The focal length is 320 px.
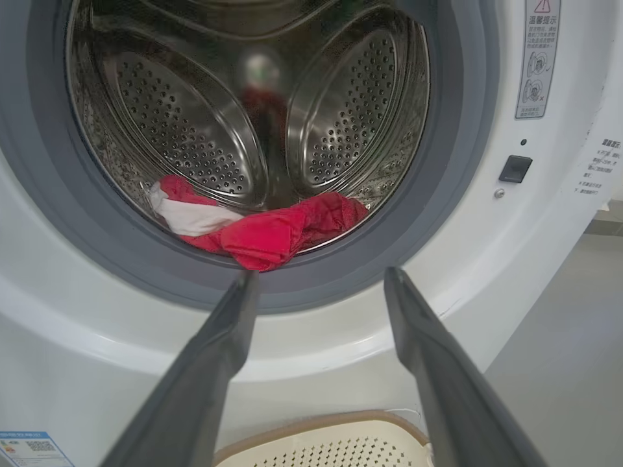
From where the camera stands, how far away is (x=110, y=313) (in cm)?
28.2

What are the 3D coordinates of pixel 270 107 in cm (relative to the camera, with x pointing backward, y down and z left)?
(-54.6, -21.1, 6.9)

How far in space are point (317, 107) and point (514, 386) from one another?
2.272 ft

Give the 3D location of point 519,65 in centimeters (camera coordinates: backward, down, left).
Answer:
(-21.8, -11.8, -14.6)

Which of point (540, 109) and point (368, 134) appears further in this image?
point (368, 134)

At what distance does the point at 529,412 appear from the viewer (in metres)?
0.591

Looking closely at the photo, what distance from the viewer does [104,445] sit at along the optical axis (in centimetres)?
36.2

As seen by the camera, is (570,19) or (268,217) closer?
(570,19)

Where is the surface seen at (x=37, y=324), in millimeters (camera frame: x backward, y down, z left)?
(-260, 76, 229)

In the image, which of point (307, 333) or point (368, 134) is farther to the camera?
point (368, 134)

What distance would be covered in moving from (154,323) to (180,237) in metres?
0.086

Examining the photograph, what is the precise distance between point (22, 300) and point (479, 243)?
0.402m

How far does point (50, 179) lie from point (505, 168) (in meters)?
0.343

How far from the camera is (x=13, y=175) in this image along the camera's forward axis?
0.213 m

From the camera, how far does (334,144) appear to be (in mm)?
584

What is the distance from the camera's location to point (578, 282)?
1004 millimetres

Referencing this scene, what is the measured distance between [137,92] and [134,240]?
1.215ft

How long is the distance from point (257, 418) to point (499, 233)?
343 millimetres

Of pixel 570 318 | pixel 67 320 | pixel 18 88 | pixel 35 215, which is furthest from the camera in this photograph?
pixel 570 318

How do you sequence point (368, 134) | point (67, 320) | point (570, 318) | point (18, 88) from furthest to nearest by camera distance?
point (570, 318) > point (368, 134) > point (67, 320) > point (18, 88)

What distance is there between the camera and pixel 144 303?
0.283m

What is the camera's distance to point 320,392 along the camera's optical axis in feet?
1.193

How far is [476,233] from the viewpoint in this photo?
0.956ft
